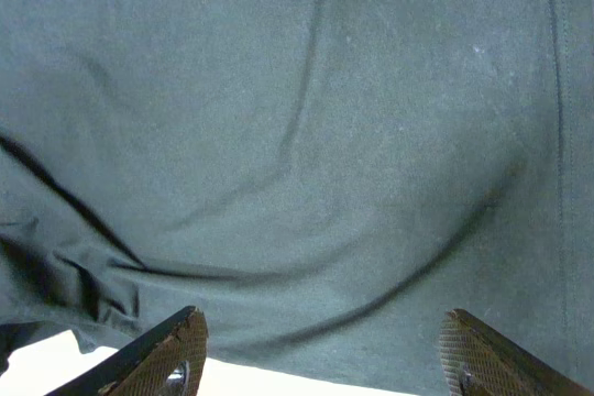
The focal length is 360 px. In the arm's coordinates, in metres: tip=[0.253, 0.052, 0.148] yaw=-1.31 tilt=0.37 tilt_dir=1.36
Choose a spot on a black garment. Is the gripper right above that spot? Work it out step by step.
Black garment: pixel (309, 166)
Where the gripper would land: (401, 189)
Offset right in the picture ≈ -0.067 m
Offset up in the picture ≈ 0.011 m
Picture right, in the arm's axes = (cos(yaw), sin(yaw)) = (cos(-1.31), sin(-1.31)) = (0.258, -0.966)
Picture up, in the arm's axes = (-sin(yaw), cos(yaw)) = (0.966, 0.258)
Move = offset right × picture right + offset up × picture up = -0.067 × (0.258, -0.966) + 0.011 × (0.966, 0.258) = (-0.007, 0.068) m
New position = tip + move = (0.253, 0.052) + (-0.007, 0.068) = (0.246, 0.120) m
Distance to move = √((-0.007)² + 0.068²) = 0.068 m
Lined up (within 0.02 m)? 0.068 ≥ 0.02, so no
